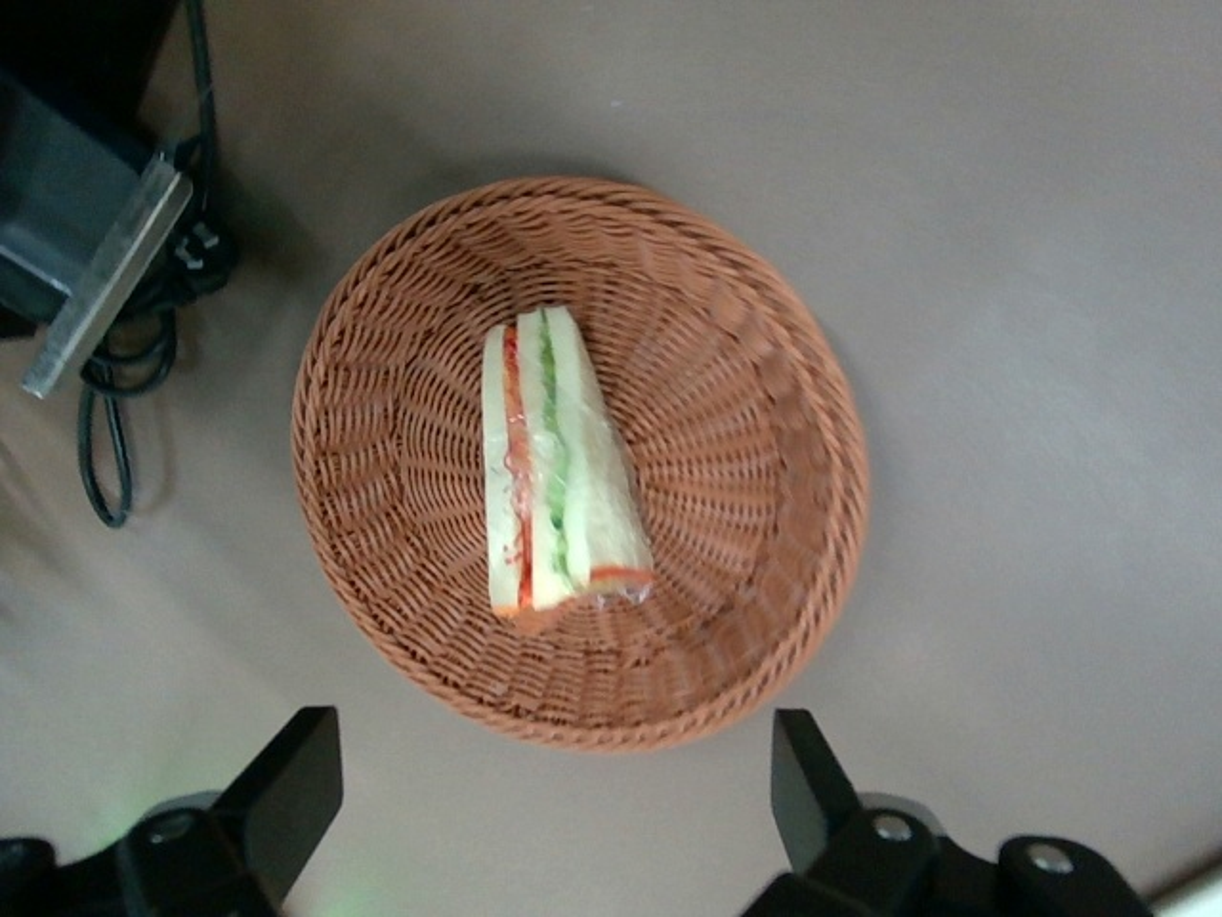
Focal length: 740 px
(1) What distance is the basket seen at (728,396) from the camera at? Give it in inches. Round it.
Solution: 15 inches.
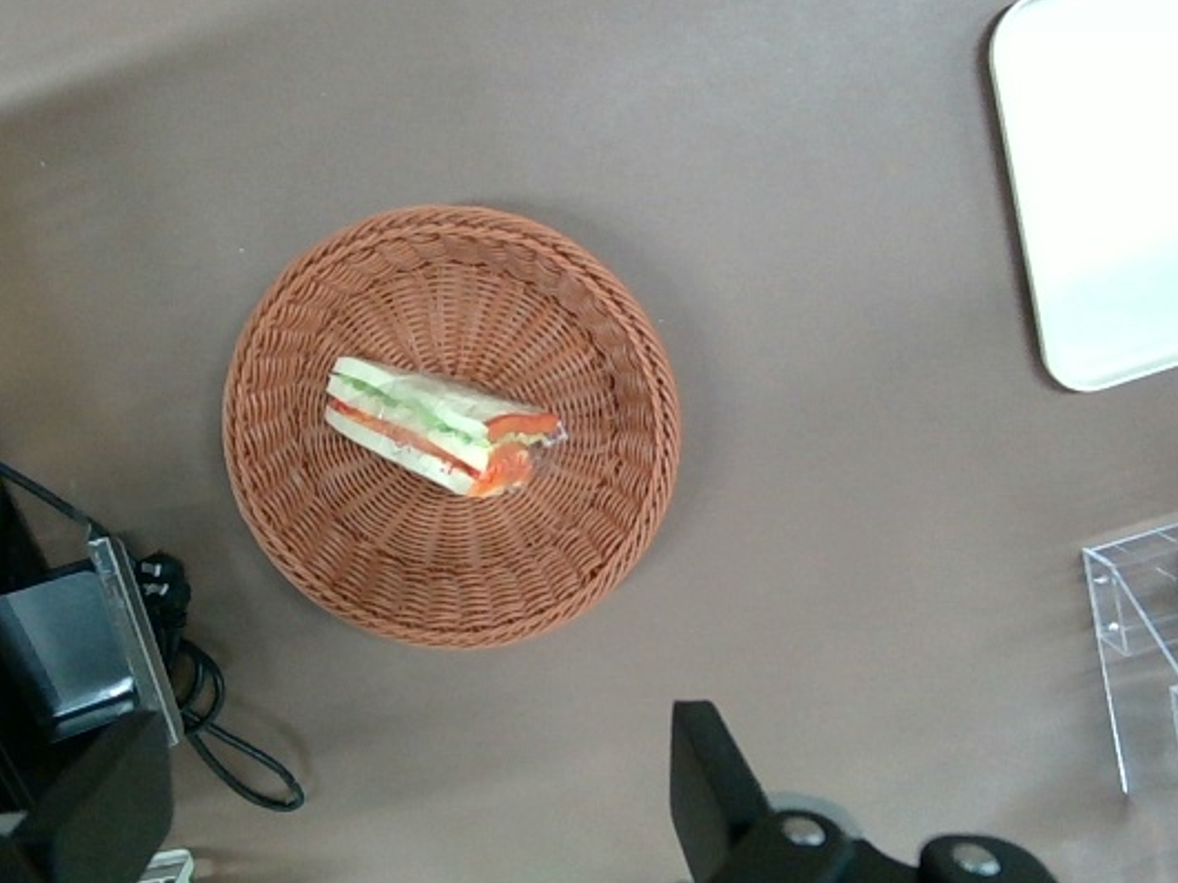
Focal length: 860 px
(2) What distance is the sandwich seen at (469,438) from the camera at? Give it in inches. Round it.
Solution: 19 inches.
